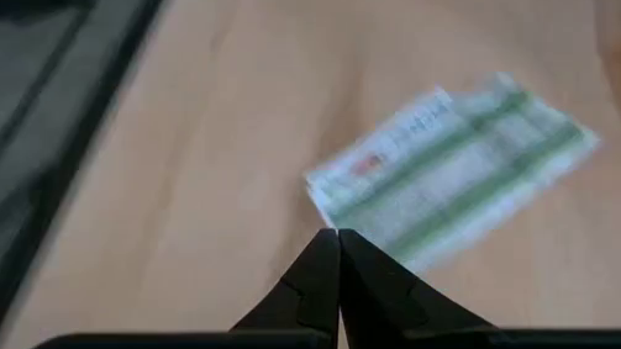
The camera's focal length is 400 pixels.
What distance is the flat green-and-white printed packet at pixel (x=453, y=169) from the camera at, in meters? Use a full sentence. The estimated depth of the flat green-and-white printed packet at pixel (x=453, y=169) from the camera is 0.138 m.
How far does the camera sit from the spot at (x=78, y=209), in meters? Use a full sentence. The spot at (x=78, y=209) appears at a camera distance of 0.178 m.
Could you estimate how far the spot at (x=14, y=38) is from the camera, in meters? Use a full sentence. Relative to the camera, the spot at (x=14, y=38) sits at a depth of 1.645 m.
From the camera's point of view, is the spot at (x=106, y=287) more than 0.06 m away? True or false? true
Please tell me the depth of the spot at (x=83, y=170) as seen from the camera. Measure in meters. Use a full sentence. Seen from the camera, the spot at (x=83, y=170) lies at a depth of 0.189 m.
From this vantage point, how far off is the spot at (x=46, y=159), in meters? Use a full sentence. Along the camera's viewing axis, the spot at (x=46, y=159) is 1.193 m out.
Distance of the spot at (x=10, y=212) from camera < 0.5 m? True or false? false
How much distance separates the camera from the spot at (x=220, y=254), in meters? Use a full sentence. The camera is separated from the spot at (x=220, y=254) by 0.148 m.
